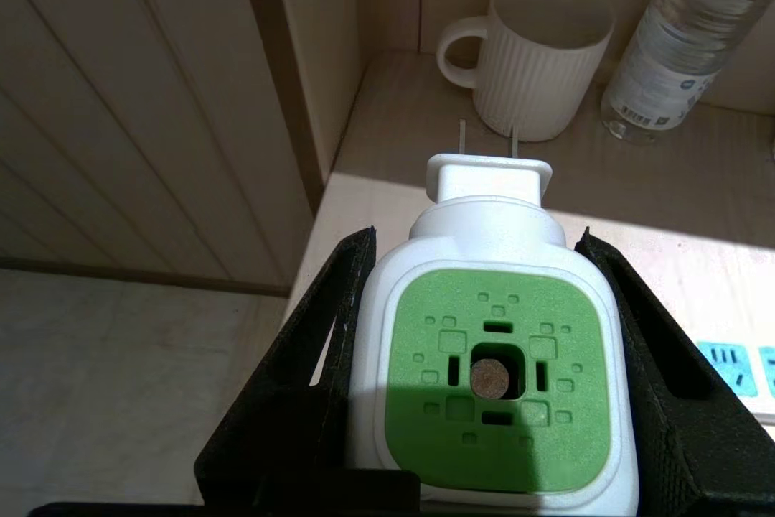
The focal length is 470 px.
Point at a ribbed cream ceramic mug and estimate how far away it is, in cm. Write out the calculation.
Position in the image: (545, 36)
Edges: (440, 70), (595, 70)
Span in the image = 595 - 440 = 155 px
True span ≈ 11.7 cm
Distance = focal length * true span / span in the image = 470 * 11.7 / 155 = 35.5 cm
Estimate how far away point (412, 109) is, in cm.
40.4
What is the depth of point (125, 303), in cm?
107.4
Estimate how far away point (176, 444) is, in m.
0.938
